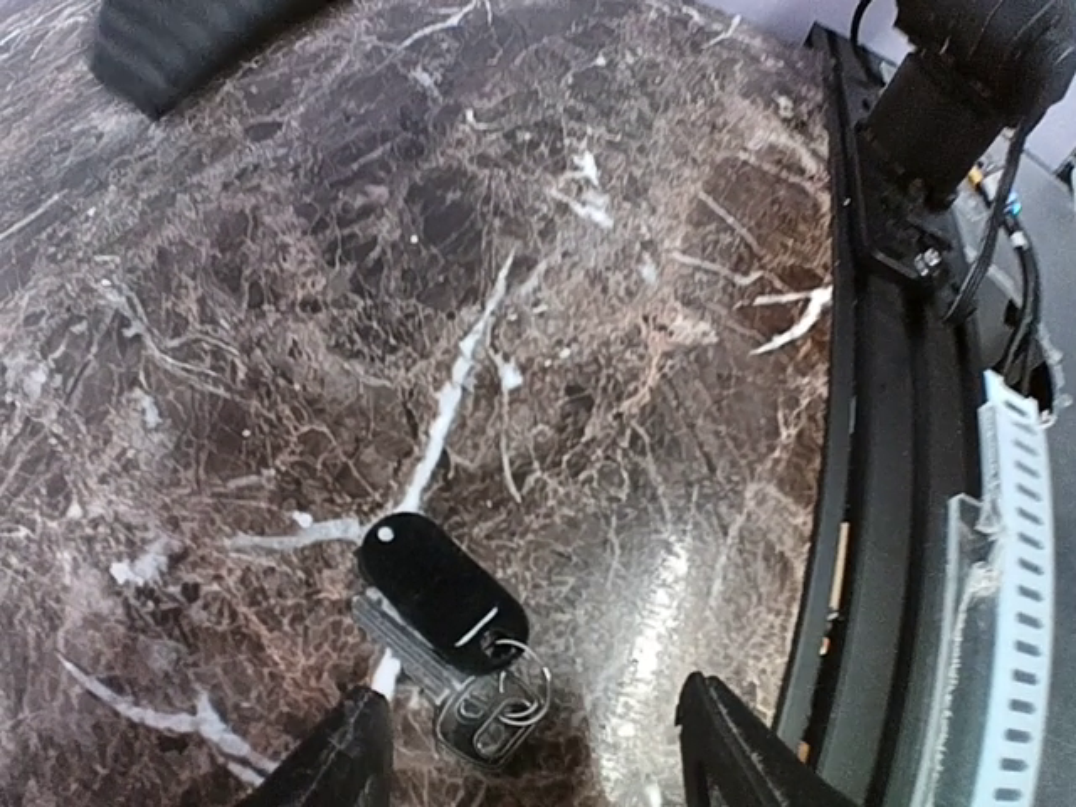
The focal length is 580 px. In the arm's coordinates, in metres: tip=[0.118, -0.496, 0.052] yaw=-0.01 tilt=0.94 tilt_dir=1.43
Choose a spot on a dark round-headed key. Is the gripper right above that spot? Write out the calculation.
Dark round-headed key: pixel (458, 606)
Where the gripper would land: (512, 709)
Offset right in the picture ≈ -0.013 m
Offset up in the picture ≈ 0.025 m
Picture right, in the arm's axes = (cos(yaw), sin(yaw)) = (cos(-0.01), sin(-0.01)) = (1.000, -0.010)
Picture up, in the arm's axes = (-sin(yaw), cos(yaw)) = (0.010, 1.000)
Move = offset right * picture right + offset up * picture up = -0.013 * (1.000, -0.010) + 0.025 * (0.010, 1.000) = (-0.013, 0.025) m
Target = tip + move = (0.118, -0.496) + (-0.013, 0.025) = (0.105, -0.471) m
Length of the move = sqrt((-0.013)^2 + 0.025^2) = 0.028 m
Lined up (within 0.02 m)? 0.028 >= 0.02, so no
